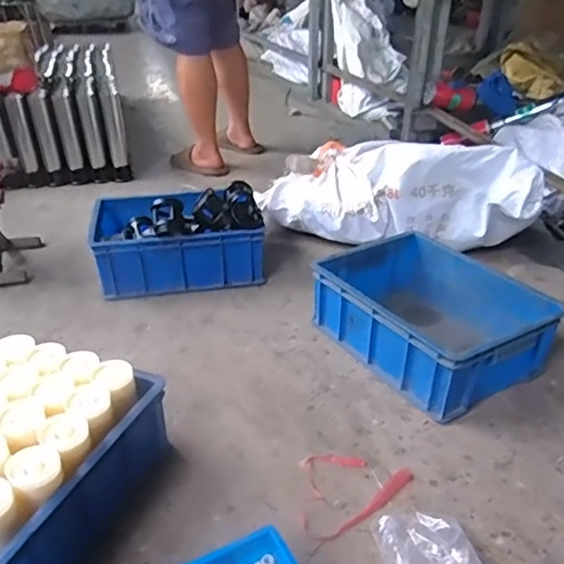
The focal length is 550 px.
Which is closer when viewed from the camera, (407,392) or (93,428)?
(93,428)

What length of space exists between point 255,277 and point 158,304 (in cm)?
24.7

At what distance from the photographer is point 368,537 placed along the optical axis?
2.366 feet

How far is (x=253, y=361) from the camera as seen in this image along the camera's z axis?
107.9 cm

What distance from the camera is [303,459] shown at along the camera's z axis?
2.815ft

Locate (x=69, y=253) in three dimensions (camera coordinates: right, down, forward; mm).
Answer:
(-580, -68, 1523)

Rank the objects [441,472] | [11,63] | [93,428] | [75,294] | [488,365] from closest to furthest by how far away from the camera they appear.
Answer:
1. [93,428]
2. [441,472]
3. [488,365]
4. [75,294]
5. [11,63]

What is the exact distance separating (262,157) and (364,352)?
135.8cm

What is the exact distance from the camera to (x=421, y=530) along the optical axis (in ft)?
2.27

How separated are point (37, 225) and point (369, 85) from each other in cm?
178.0

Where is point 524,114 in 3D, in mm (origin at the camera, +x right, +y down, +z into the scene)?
(859, -574, 2056)

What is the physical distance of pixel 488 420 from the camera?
37.16 inches

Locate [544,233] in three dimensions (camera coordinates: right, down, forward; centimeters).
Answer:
(74.0, -12.7, 159.6)

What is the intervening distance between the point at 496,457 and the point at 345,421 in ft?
0.83

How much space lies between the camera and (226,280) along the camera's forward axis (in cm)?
136.6

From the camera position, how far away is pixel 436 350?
89.4 centimetres

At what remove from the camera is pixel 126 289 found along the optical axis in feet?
4.29

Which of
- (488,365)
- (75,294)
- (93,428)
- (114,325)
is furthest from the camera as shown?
(75,294)

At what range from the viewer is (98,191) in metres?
1.96

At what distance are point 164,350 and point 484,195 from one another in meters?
0.89

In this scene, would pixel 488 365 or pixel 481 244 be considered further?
pixel 481 244

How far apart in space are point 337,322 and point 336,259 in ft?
0.44

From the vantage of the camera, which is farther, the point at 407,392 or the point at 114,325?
the point at 114,325
